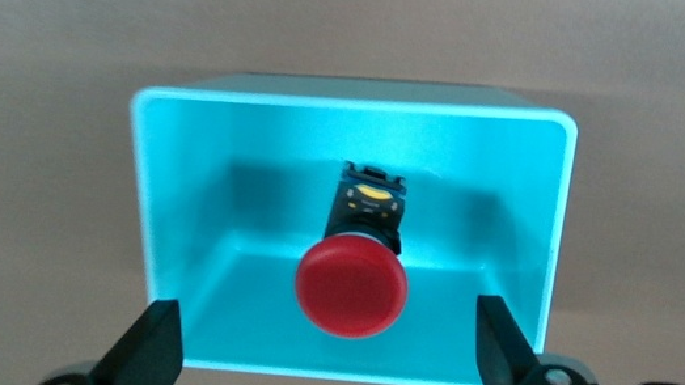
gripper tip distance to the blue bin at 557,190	8 cm
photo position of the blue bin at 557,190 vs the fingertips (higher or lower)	higher
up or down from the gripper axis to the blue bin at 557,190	up
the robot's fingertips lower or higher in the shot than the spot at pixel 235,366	higher
